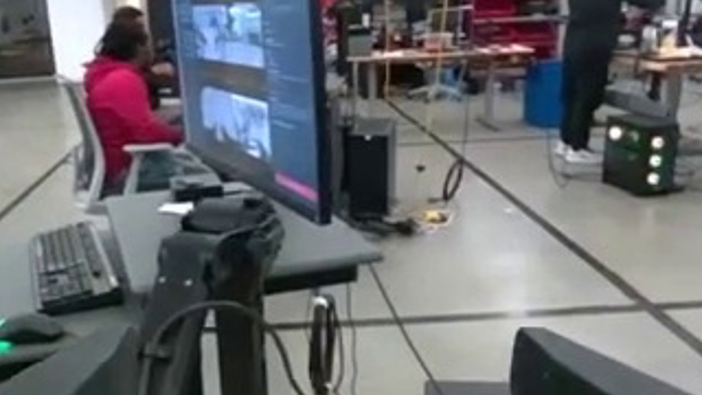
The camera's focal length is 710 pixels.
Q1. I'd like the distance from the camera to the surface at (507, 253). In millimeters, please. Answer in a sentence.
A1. The distance from the camera to the surface at (507, 253) is 4094 millimeters.

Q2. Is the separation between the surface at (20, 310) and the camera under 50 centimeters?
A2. no

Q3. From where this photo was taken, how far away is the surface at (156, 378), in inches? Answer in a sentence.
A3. The surface at (156, 378) appears at a camera distance of 20.0 inches.

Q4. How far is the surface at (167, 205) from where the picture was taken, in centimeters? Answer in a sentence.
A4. Looking through the camera, the surface at (167, 205) is about 158.9 centimeters away.

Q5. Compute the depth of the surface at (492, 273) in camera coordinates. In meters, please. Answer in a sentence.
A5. Relative to the camera, the surface at (492, 273) sits at a depth of 3.857 meters.

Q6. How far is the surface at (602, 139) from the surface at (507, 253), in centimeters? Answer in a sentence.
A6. The vector from the surface at (602, 139) to the surface at (507, 253) has a length of 202.9 centimeters.

